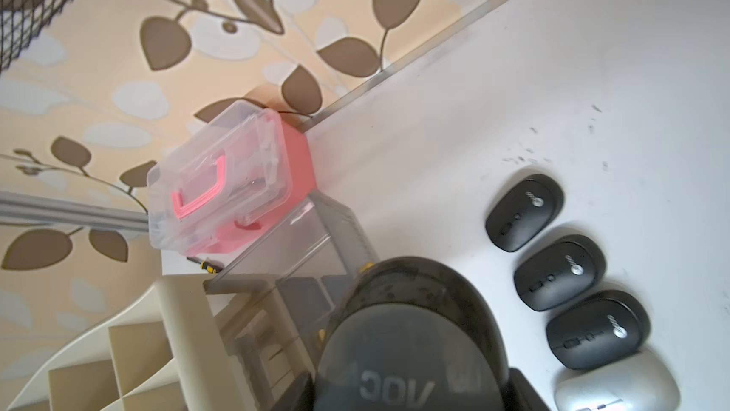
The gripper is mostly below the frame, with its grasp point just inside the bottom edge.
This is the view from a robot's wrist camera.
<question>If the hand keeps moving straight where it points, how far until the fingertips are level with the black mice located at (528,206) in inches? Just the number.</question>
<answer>9.6</answer>
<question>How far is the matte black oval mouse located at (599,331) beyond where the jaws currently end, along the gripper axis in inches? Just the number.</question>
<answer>6.1</answer>
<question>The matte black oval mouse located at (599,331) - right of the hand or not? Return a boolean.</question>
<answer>True</answer>
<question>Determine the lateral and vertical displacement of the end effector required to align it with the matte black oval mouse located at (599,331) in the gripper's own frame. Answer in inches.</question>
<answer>right 7.8 / down 5.0</answer>
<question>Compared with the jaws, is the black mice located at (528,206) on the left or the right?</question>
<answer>right</answer>
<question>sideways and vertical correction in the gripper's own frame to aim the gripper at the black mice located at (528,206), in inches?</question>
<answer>right 5.7 / down 1.5</answer>
